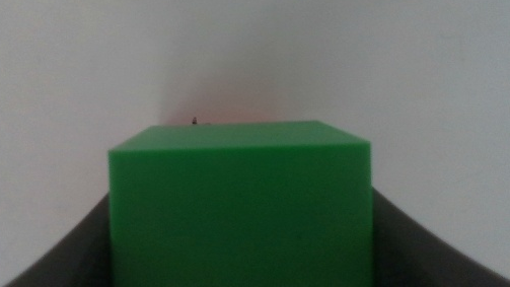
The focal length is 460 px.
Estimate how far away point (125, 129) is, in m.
0.173
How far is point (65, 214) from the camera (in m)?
0.173
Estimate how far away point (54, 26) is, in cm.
16.9
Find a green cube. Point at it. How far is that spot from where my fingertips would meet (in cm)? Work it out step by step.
Where the fingertips would meet: at (247, 217), depth ≈ 11.9 cm
Green cube: at (241, 201), depth ≈ 8.7 cm
Forward = object depth - fingertip depth = 8.7 - 11.9 = -3.2 cm
Right of the fingertips ≈ -0.2 cm
Down from the fingertips ≈ -1.1 cm
Straight-line distance = √(forward² + right² + down²) = √((-3.2)² + (-0.2)² + (-1.1)²) = 3.4 cm
